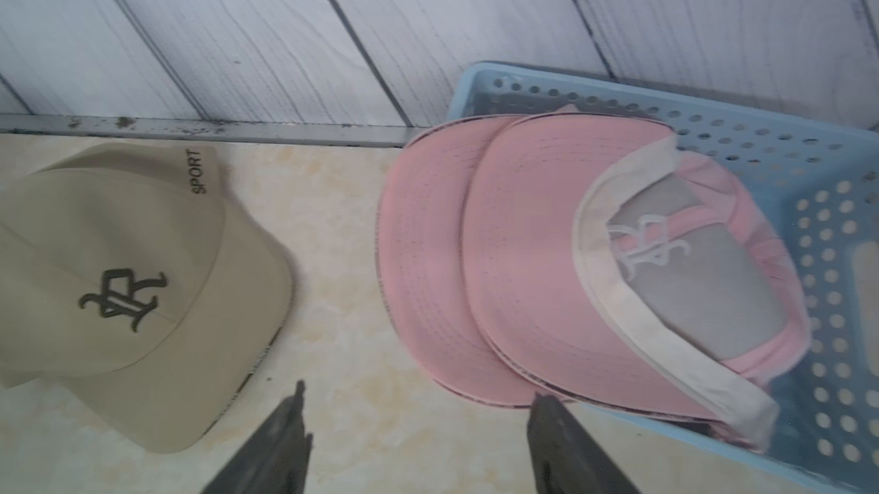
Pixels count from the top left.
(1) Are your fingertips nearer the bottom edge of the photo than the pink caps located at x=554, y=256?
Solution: Yes.
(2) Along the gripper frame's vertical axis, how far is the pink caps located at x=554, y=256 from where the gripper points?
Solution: Go 39mm down.
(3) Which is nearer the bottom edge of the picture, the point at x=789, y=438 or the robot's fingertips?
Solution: The point at x=789, y=438 is nearer the bottom of the picture than the robot's fingertips.
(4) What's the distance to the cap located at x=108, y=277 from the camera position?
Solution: Around 242mm.
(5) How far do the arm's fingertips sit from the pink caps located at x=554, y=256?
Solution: Looks like 147mm.
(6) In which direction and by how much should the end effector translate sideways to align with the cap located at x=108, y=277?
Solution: I'd say 211mm left.
